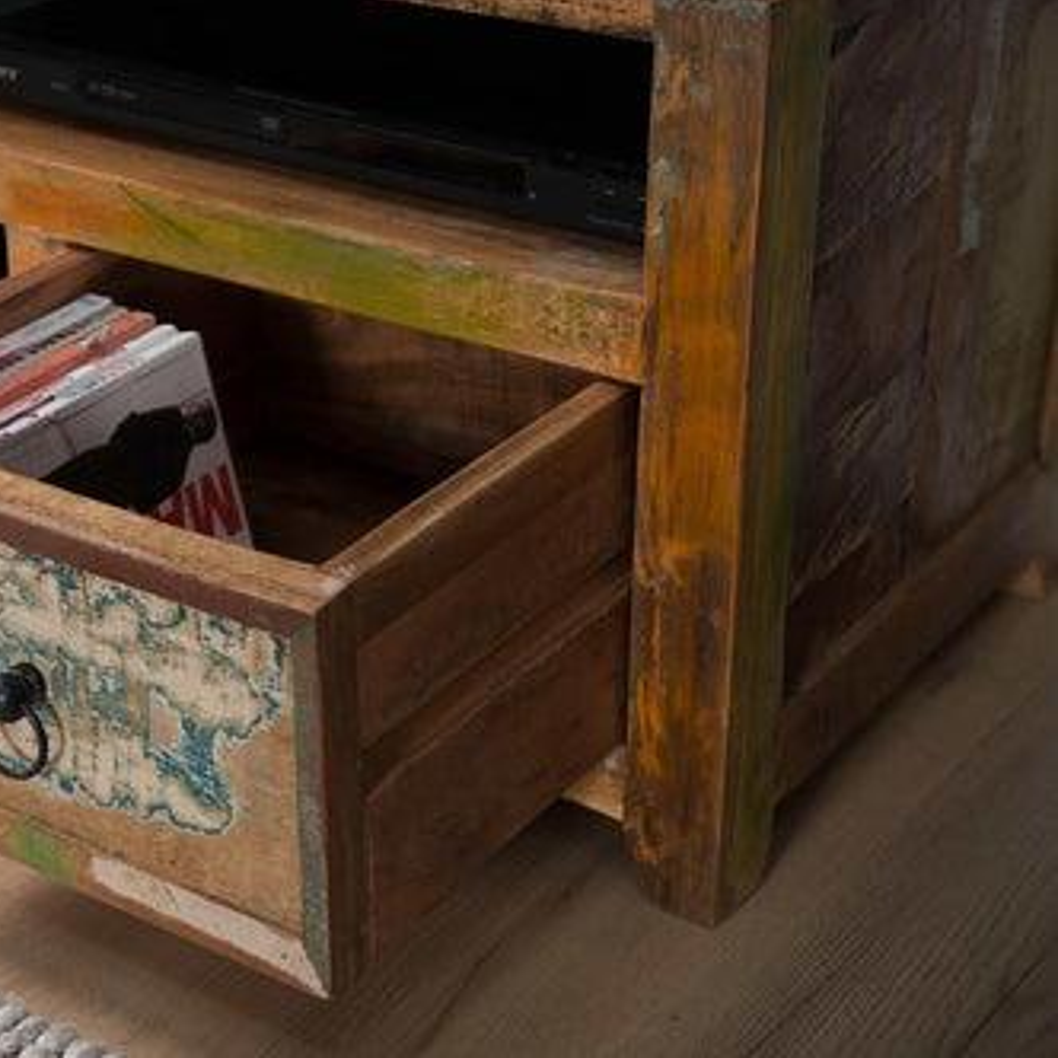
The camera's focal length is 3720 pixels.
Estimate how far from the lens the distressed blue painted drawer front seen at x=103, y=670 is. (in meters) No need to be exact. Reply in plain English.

2.0 m from the camera.

